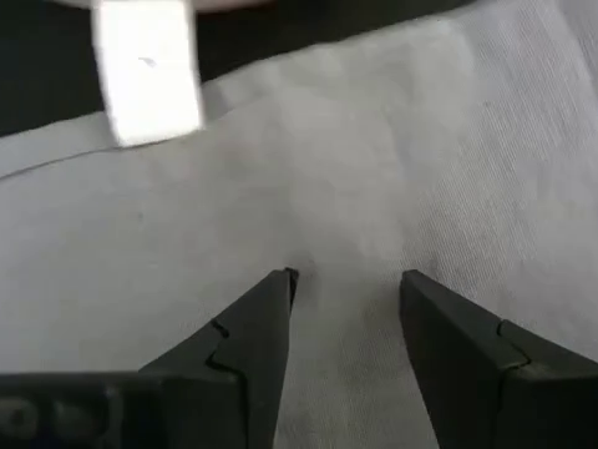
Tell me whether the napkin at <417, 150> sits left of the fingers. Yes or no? No
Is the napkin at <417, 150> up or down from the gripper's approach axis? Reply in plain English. For pointing at the napkin at <417, 150>, the required vertical shift in the end effector's frame is up.
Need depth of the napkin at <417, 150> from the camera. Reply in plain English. The estimated depth of the napkin at <417, 150> from the camera is 12.6 cm.
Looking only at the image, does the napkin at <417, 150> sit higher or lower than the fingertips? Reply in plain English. The napkin at <417, 150> is higher in the image.
